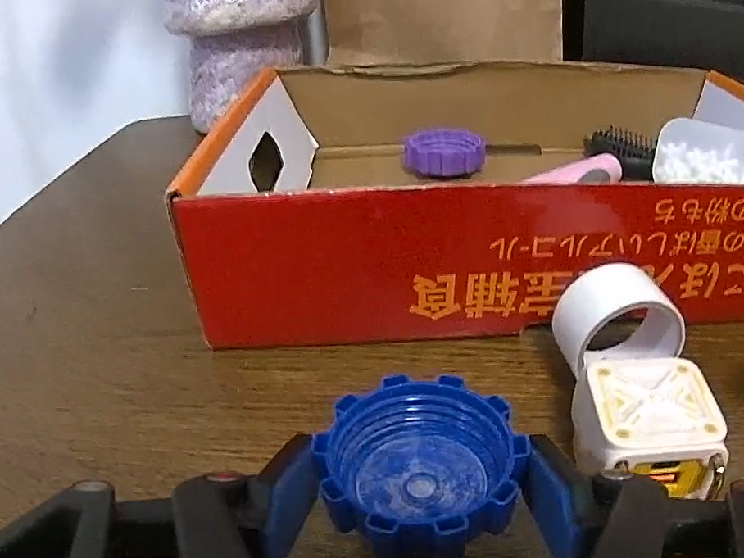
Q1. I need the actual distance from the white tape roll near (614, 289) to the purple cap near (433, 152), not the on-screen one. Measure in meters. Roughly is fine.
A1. 0.21 m or so.

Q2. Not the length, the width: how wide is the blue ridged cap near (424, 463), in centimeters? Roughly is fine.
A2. About 5 cm across.

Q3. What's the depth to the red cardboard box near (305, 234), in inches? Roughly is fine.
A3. I'd say 9 in.

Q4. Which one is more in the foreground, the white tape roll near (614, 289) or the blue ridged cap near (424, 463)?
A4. The blue ridged cap, by the look of it.

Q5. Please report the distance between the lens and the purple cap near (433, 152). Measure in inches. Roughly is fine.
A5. Looks like 15 in.

